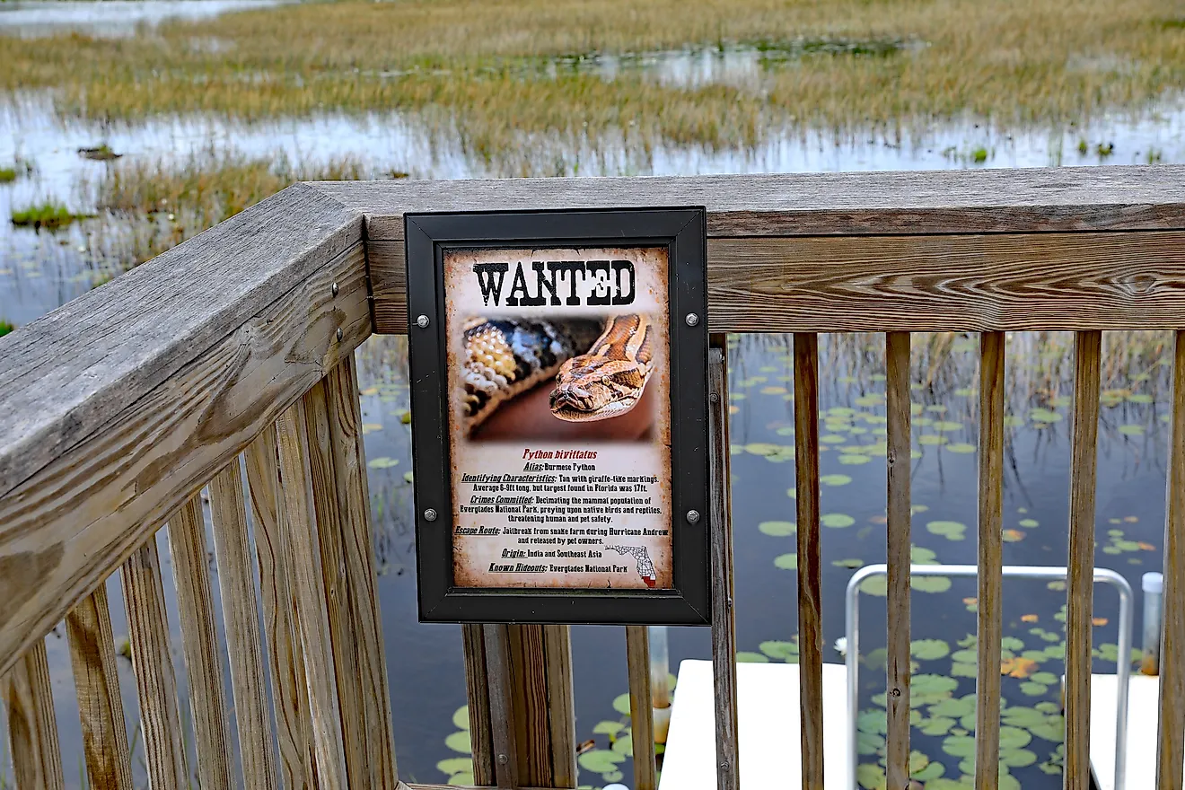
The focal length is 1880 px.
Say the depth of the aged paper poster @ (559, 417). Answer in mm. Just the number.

1557

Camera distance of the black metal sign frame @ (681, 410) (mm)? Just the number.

1546

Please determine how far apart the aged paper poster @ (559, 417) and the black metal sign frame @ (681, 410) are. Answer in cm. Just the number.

10

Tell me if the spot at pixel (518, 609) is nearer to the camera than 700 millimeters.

no

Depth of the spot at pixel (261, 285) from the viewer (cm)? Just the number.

141

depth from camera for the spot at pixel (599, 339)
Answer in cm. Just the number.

154

